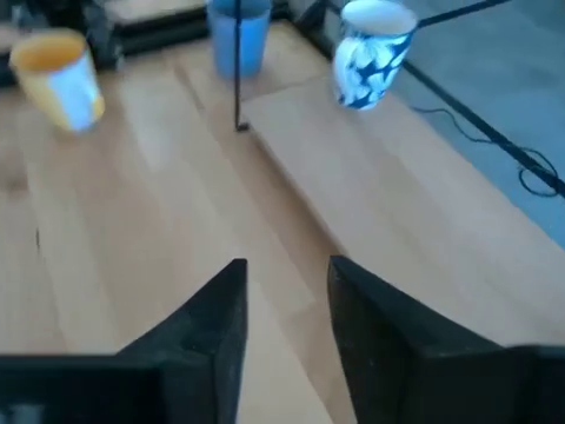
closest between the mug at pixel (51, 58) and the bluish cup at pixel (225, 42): the mug
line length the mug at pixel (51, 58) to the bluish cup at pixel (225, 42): 23 centimeters
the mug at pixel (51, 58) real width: 8 centimeters
